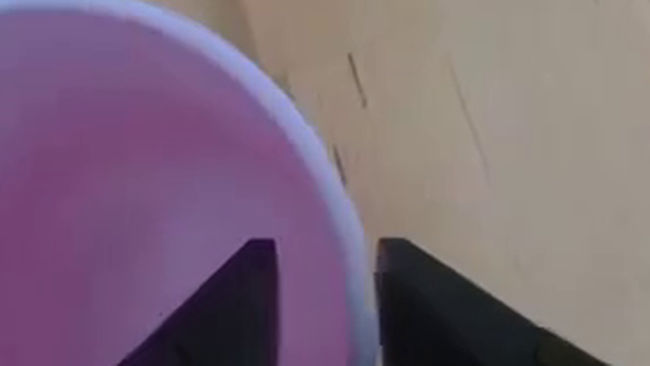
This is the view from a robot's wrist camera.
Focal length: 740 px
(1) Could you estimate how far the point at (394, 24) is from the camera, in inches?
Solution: Approximately 7.2 inches.
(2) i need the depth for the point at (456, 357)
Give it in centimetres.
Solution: It's 7.7 centimetres away.
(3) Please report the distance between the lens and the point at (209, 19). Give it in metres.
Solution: Roughly 0.185 metres from the viewpoint.
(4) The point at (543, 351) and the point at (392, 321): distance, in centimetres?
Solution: It's about 2.7 centimetres.
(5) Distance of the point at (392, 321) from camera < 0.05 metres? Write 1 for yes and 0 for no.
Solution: 0
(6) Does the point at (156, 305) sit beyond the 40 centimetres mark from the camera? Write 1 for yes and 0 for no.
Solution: 0
